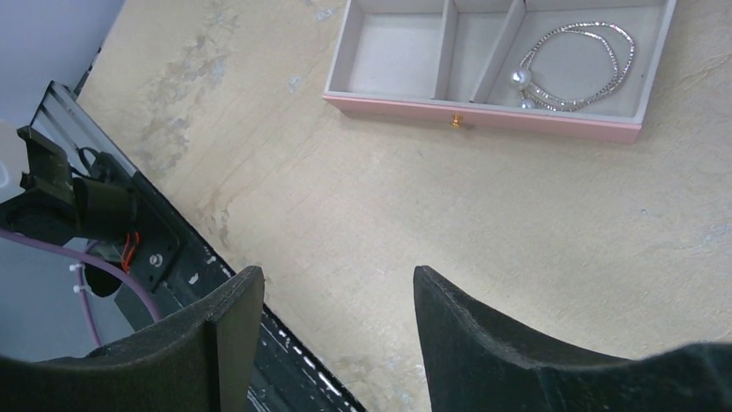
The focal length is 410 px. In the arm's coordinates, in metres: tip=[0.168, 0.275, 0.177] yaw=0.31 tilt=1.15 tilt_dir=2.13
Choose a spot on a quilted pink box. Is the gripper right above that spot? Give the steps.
Quilted pink box: pixel (429, 53)
Spot straight below the gripper: (449, 292)
Gap right in the image ≈ -0.003 m
Gap up in the image ≈ 0.186 m
Image right, in the arm's axes = (cos(yaw), sin(yaw)) = (cos(0.31), sin(0.31)) = (0.952, 0.305)
Image up, in the arm's axes = (-sin(yaw), cos(yaw)) = (-0.305, 0.952)
Move = gap right · image right + gap up · image up = -0.003 · (0.952, 0.305) + 0.186 · (-0.305, 0.952) = (-0.060, 0.176) m
New position = tip + move = (0.168, 0.275) + (-0.060, 0.176) = (0.108, 0.451) m
Distance to move = √((-0.060)² + 0.176²) = 0.186 m
Lined up (within 0.02 m)? 0.186 ≥ 0.02, so no
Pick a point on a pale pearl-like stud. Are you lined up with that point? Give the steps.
Pale pearl-like stud: pixel (520, 80)
Spot straight below the gripper: (449, 292)
Gap right in the image ≈ 0.061 m
Gap up in the image ≈ 0.141 m
Image right, in the arm's axes = (cos(yaw), sin(yaw)) = (cos(0.31), sin(0.31)) = (0.952, 0.305)
Image up, in the arm's axes = (-sin(yaw), cos(yaw)) = (-0.305, 0.952)
Move = gap right · image right + gap up · image up = 0.061 · (0.952, 0.305) + 0.141 · (-0.305, 0.952) = (0.015, 0.153) m
New position = tip + move = (0.168, 0.275) + (0.015, 0.153) = (0.183, 0.428) m
Distance to move = √(0.015² + 0.153²) = 0.154 m
Lined up (within 0.02 m)? 0.154 ≥ 0.02, so no
